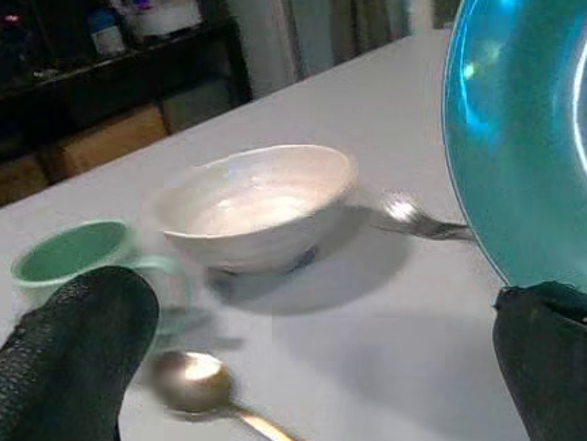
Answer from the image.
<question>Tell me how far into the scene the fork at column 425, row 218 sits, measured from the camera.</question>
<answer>17.5 inches</answer>
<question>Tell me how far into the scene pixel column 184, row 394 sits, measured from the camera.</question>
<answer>11.7 inches</answer>
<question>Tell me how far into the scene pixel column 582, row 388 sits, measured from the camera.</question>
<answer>3.0 inches</answer>
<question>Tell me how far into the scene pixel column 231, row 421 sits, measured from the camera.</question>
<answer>11.5 inches</answer>
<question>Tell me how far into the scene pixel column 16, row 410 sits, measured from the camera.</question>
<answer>2.3 inches</answer>
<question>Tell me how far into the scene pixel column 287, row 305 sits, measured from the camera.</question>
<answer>14.9 inches</answer>
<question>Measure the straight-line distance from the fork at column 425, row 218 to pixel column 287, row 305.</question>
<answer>5.6 inches</answer>
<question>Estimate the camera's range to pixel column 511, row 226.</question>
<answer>8.3 inches</answer>
